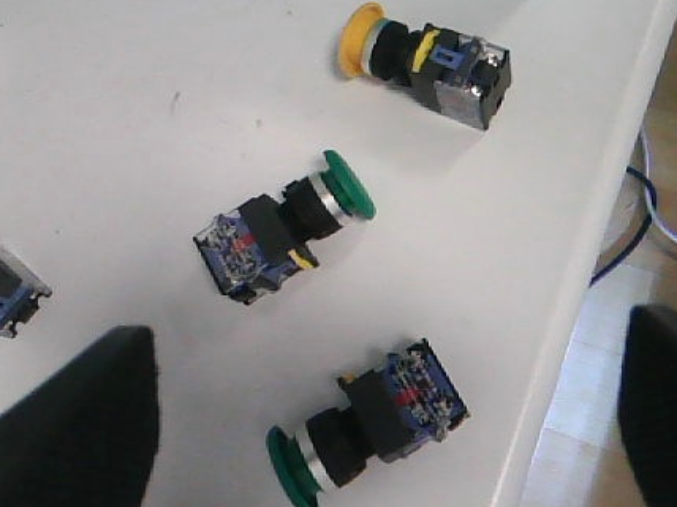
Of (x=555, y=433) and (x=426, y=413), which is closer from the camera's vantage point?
(x=426, y=413)

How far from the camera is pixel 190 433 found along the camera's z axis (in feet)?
1.196

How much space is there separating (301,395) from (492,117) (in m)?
0.157

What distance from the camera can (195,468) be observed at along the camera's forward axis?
1.179 feet

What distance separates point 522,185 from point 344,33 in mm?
111

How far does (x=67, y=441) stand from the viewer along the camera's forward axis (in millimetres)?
86

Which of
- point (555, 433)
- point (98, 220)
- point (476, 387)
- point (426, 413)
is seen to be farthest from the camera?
point (555, 433)

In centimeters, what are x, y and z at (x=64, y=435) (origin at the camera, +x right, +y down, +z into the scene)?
(-2.8, 1.8, 8.5)

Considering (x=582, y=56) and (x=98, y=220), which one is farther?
(x=98, y=220)

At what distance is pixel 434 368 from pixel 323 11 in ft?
0.677

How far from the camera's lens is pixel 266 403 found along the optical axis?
358mm

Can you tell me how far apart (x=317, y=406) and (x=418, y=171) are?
117 mm

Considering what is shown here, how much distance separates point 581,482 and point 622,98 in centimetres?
77.0

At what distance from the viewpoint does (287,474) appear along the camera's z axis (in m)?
0.310

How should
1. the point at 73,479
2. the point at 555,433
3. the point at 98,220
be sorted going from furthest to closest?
the point at 555,433, the point at 98,220, the point at 73,479

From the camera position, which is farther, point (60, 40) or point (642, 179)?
point (642, 179)

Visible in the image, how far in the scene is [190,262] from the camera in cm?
38.9

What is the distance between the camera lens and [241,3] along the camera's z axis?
42.6 cm

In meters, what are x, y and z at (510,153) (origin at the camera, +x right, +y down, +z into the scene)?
(0.081, -0.047, 0.360)

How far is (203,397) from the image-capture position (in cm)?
36.8

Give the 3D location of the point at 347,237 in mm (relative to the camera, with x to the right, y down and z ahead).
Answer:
(4, -7, 370)

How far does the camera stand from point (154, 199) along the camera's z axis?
0.405 m

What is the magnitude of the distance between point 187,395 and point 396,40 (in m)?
0.189
